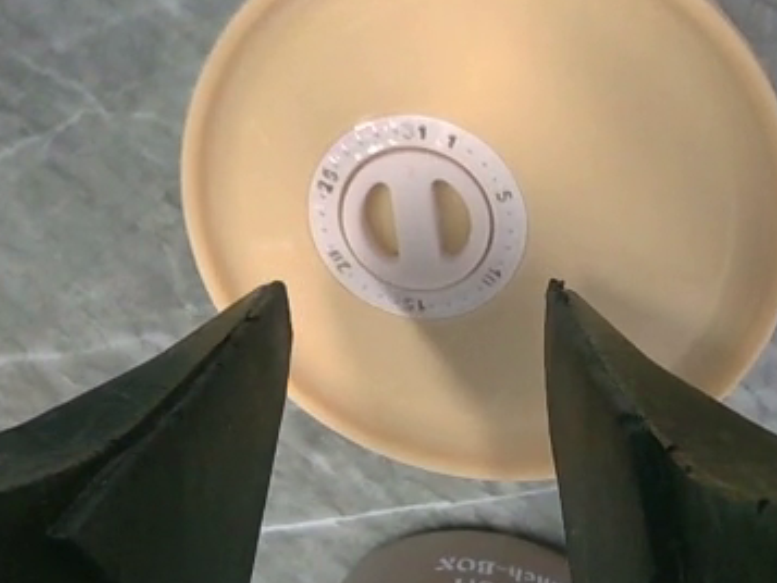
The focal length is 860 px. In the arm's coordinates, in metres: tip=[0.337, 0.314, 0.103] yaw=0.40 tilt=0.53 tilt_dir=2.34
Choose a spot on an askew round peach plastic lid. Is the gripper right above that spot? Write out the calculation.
Askew round peach plastic lid: at (477, 101)
Where the gripper would land: (435, 262)
Offset right in the picture ≈ 0.008 m
Offset up in the picture ≈ 0.032 m
Picture right, in the arm's axes = (cos(yaw), sin(yaw)) = (cos(0.40), sin(0.40)) = (0.921, 0.389)
Picture up, in the arm's axes = (-sin(yaw), cos(yaw)) = (-0.389, 0.921)
Move = offset right × picture right + offset up × picture up = 0.008 × (0.921, 0.389) + 0.032 × (-0.389, 0.921) = (-0.005, 0.033) m
Target = tip + move = (0.337, 0.314) + (-0.005, 0.033) = (0.332, 0.347) m
Distance to move = √((-0.005)² + 0.033²) = 0.033 m
Lined up (within 0.02 m)? 0.033 ≥ 0.02, so no
